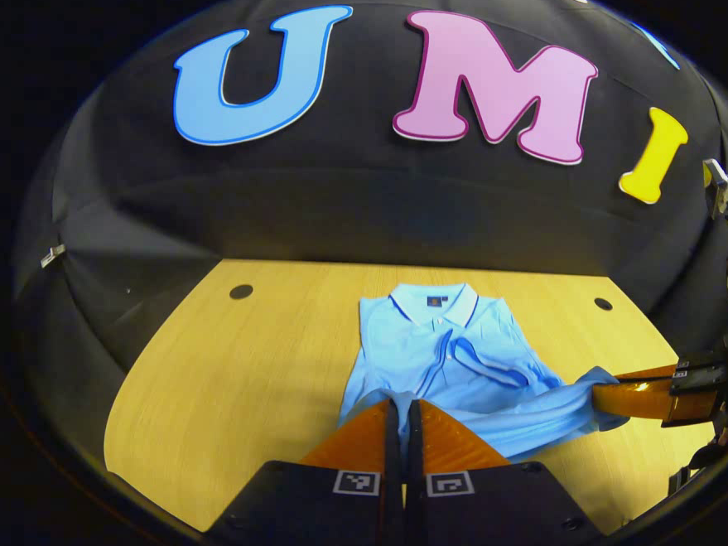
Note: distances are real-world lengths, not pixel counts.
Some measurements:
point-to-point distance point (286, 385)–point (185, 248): 47.2 centimeters.
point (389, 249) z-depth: 55.1 centimeters.
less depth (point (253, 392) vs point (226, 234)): Point (253, 392).
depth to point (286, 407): 29.6 centimeters.
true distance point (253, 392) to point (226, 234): 38.2 centimeters.
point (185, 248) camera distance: 55.0 centimeters.
